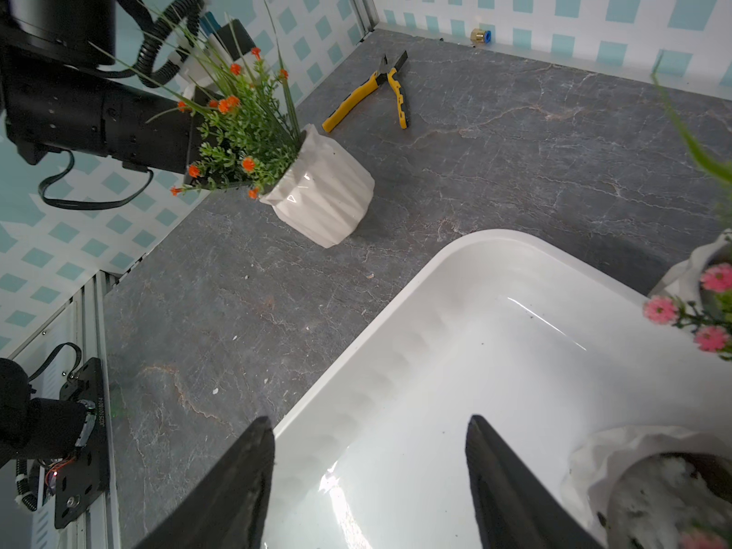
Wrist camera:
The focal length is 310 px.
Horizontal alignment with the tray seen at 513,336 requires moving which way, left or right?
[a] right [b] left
a
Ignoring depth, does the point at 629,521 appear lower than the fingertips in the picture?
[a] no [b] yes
b
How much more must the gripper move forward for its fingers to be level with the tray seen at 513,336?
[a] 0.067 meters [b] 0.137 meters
b
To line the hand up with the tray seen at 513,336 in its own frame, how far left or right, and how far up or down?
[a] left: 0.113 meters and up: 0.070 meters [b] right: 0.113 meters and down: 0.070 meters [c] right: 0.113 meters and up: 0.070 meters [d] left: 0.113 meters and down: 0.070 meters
b
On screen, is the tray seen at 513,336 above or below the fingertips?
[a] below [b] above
b
